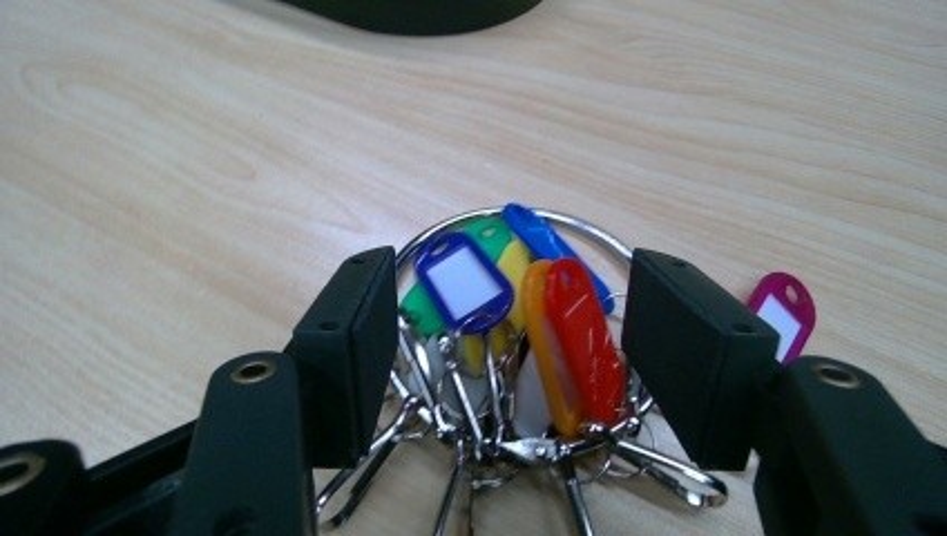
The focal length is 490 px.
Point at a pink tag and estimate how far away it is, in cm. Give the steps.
Pixel: (785, 313)
Edge pixels: (766, 276), (803, 344)
Span in the image = sqrt((803 - 766)**2 + (344 - 276)**2) = 77 px
True span ~ 2.3 cm
Distance from the camera = focal length * true span / span in the image = 490 * 2.3 / 77 = 14.6 cm
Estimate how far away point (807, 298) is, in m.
0.152
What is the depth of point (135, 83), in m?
0.201
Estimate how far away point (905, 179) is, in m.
0.190
